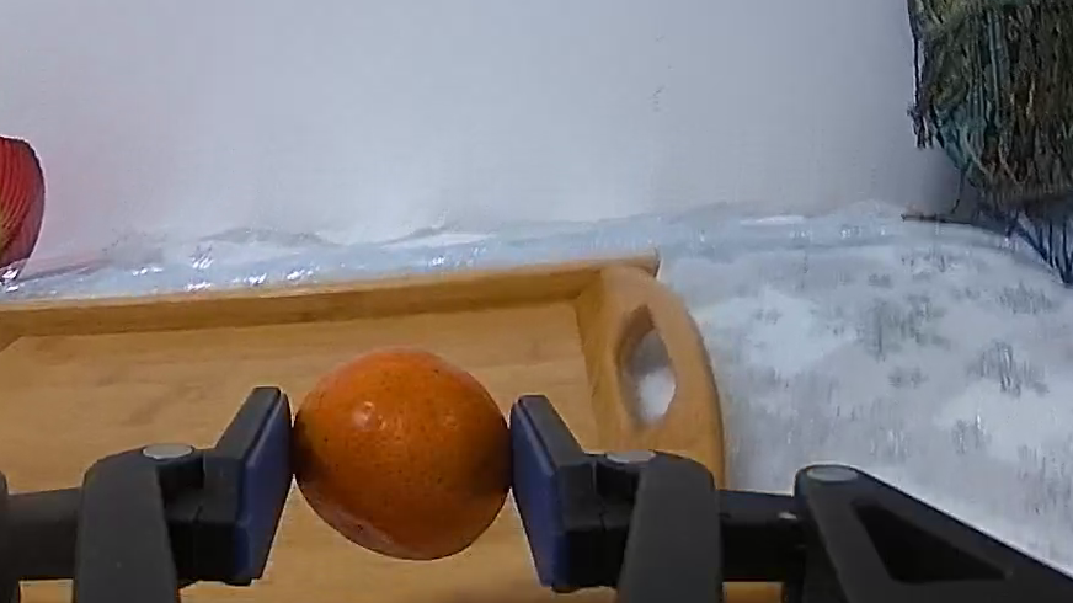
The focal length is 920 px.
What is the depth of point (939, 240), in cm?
50.3
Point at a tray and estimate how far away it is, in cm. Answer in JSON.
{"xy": [26, 391], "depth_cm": 40.4}
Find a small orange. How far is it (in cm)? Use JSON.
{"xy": [401, 441], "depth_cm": 12.7}
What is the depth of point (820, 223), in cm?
58.3
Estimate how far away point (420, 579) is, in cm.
24.1
